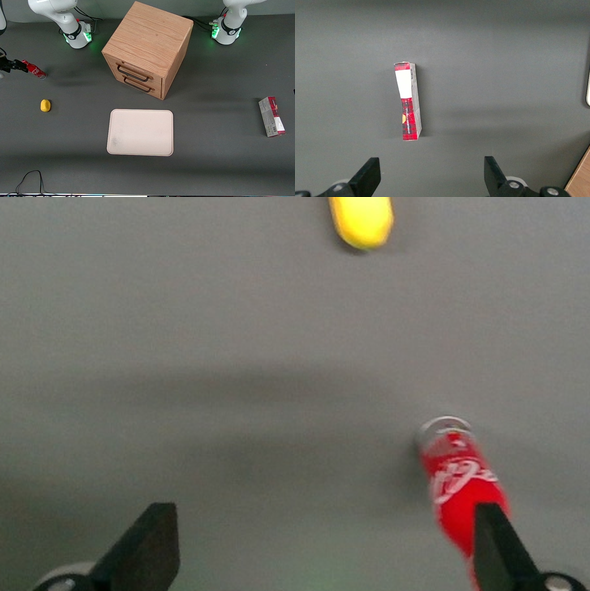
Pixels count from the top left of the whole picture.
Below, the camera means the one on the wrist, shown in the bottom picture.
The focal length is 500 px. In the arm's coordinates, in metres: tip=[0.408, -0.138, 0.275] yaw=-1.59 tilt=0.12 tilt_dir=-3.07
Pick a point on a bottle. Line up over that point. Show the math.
Bottle: pixel (461, 497)
Spot straight below the gripper: (336, 319)
Offset right in the picture ≈ 0.084 m
Offset up in the picture ≈ -0.096 m
Picture right, in the arm's axes = (cos(yaw), sin(yaw)) = (cos(-1.59), sin(-1.59)) = (-0.019, -1.000)
Picture up, in the arm's axes = (-sin(yaw), cos(yaw)) = (1.000, -0.019)
Move = offset right × picture right + offset up × picture up = 0.084 × (-0.019, -1.000) + (-0.096) × (1.000, -0.019) = (-0.098, -0.082) m
New position = tip + move = (0.408, -0.138) + (-0.098, -0.082) = (0.310, -0.220) m
Distance to move = √((-0.098)² + (-0.082)²) = 0.128 m
Lined up before moving (within 0.02 m)? 0.128 ≥ 0.02, so no
